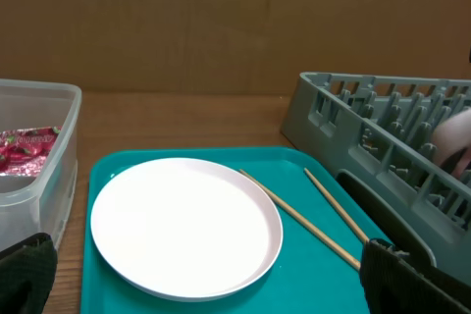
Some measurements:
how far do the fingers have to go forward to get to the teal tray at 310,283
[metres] The teal tray is 0.133 m ahead.
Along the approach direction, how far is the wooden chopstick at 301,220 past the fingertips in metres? Estimated 0.210 m.
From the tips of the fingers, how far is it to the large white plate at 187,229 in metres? approx 0.235 m
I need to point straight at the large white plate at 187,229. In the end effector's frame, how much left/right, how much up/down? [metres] You'd move 0.022 m left and 0.151 m down.
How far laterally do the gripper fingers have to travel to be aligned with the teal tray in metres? 0.093 m right or so.
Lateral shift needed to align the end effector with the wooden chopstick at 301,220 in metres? Best guess: 0.104 m right.
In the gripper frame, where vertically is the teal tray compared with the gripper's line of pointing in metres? Estimate: 0.175 m down.
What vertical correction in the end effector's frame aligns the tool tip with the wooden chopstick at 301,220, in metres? Go 0.167 m down.
